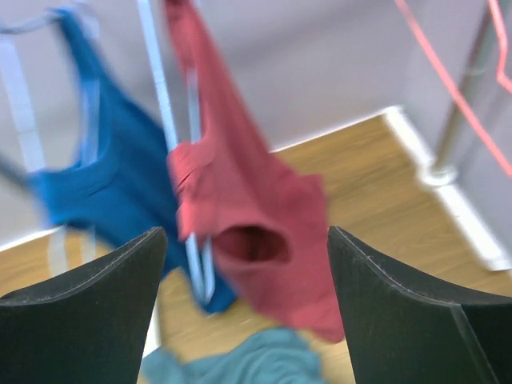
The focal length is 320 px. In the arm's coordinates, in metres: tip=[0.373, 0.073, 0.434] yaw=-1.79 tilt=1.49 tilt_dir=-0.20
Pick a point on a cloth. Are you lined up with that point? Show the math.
Cloth: pixel (254, 239)
Spot straight below the gripper: (326, 356)
Error right in the image ≈ -0.053 m
Error up in the image ≈ 0.103 m
Image right, in the arm's axes = (cos(yaw), sin(yaw)) = (cos(-1.79), sin(-1.79)) = (-0.217, -0.976)
Image up, in the arm's axes = (-sin(yaw), cos(yaw)) = (0.976, -0.217)
Move = error right × image right + error up × image up = -0.053 × (-0.217, -0.976) + 0.103 × (0.976, -0.217) = (0.112, 0.029) m
New position = tip + move = (0.373, 0.073) + (0.112, 0.029) = (0.485, 0.102) m
Length of the move = √(0.112² + 0.029²) = 0.116 m
Lined up (within 0.02 m)? 0.116 ≥ 0.02, so no
